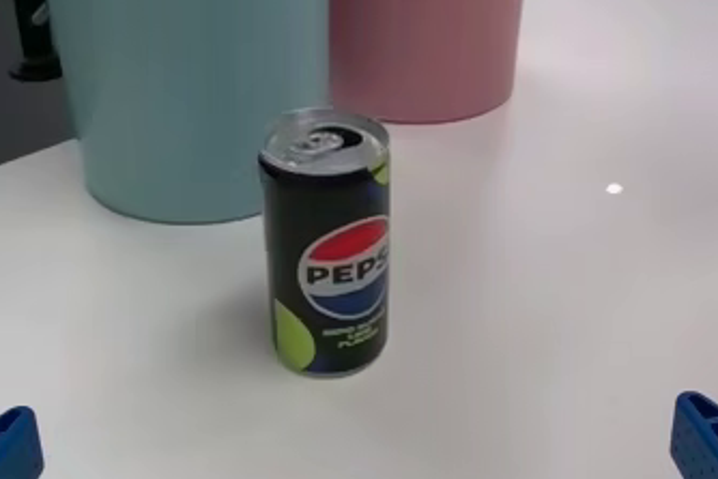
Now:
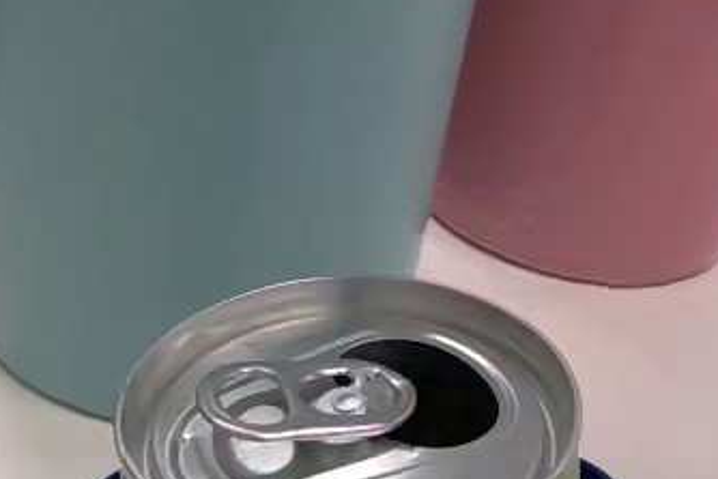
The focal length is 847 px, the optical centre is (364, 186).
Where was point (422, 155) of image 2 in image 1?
[322, 54]
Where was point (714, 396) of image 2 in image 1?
[506, 160]
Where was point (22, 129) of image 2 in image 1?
[133, 72]
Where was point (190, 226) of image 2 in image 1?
[220, 103]
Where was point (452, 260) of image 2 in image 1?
hidden
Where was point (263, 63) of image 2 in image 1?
[243, 17]
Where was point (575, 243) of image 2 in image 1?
[420, 100]
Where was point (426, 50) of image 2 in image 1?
out of view
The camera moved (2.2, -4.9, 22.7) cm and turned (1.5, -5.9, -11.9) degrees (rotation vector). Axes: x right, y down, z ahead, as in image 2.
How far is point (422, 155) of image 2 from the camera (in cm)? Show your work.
Same point in image 1: (322, 54)
Lens distortion: small
Without the rotation = (322, 54) rotated by (-1.5, 5.9, 11.9) degrees = (434, 79)
Disparity in y = 79 − 155 = -76 px
Pixels from centre = 79 − 186 = -107 px
Depth = (focal length × move down − pixels from centre × move ahead) ÷ disparity = (847 × (-4.9) − (-107) × 22.7) ÷ (-76) = (-4150.3 − (-2428.9)) ÷ (-76) = -1721.4 ÷ (-76) = 22.7 cm
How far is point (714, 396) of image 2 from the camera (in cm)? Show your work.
Same point in image 1: (506, 160)
Lens distortion: small
Without the rotation = (506, 160) rotated by (-1.5, 5.9, 11.9) degrees = (597, 221)
Disparity in y = 221 − 396 = -175 px
Pixels from centre = 221 − 186 = 35 px
Depth = (focal length × move down − pixels from centre × move ahead) ÷ disparity = (847 × (-4.9) − 35 × 22.7) ÷ (-175) = (-4150.3 − 794.5) ÷ (-175) = -4944.8 ÷ (-175) = 28.3 cm
